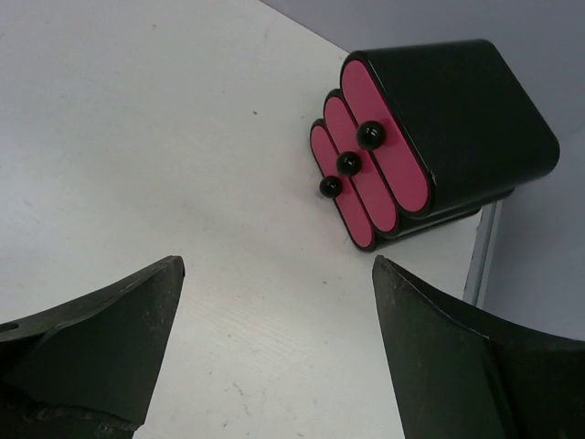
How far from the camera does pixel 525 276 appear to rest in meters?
0.505

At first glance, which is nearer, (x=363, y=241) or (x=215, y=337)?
(x=215, y=337)

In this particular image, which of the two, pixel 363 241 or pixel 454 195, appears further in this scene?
pixel 363 241

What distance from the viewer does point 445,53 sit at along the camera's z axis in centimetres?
39.7

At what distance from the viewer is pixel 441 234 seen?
52.8cm

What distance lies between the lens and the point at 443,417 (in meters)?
0.083

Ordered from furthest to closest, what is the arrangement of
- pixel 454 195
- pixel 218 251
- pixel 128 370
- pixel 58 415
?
1. pixel 218 251
2. pixel 454 195
3. pixel 128 370
4. pixel 58 415

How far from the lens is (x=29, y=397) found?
6.3 cm

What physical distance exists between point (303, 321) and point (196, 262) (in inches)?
5.69

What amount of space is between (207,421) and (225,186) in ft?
0.897

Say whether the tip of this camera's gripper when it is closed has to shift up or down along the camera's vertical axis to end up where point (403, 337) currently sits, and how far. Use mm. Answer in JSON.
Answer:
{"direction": "down", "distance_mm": 18}

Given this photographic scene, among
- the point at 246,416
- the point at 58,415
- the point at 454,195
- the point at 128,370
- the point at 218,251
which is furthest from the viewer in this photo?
the point at 218,251

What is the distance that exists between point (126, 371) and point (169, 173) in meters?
0.389

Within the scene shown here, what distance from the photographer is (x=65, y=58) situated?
47.9 cm

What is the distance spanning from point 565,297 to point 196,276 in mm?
445

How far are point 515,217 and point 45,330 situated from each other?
67.0 centimetres

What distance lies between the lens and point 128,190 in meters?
0.435

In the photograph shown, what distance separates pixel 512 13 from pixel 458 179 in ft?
1.050

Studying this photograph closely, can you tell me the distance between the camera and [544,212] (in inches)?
21.20

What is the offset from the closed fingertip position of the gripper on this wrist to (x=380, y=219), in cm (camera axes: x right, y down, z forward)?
(10.5, -2.3, 25.5)

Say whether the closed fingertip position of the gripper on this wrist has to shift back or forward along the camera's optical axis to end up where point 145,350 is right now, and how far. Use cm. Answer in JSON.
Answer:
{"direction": "back", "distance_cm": 3.8}

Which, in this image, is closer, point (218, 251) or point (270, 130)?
point (218, 251)

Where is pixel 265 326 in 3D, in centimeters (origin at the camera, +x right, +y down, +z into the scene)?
(-3.2, 11.8, 41.8)

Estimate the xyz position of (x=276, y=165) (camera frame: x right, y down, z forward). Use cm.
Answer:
(-2.3, -8.3, 50.0)

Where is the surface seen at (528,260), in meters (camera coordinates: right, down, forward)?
(0.344, 0.051, 0.517)

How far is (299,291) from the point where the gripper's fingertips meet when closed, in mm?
301

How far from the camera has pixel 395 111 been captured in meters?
0.346
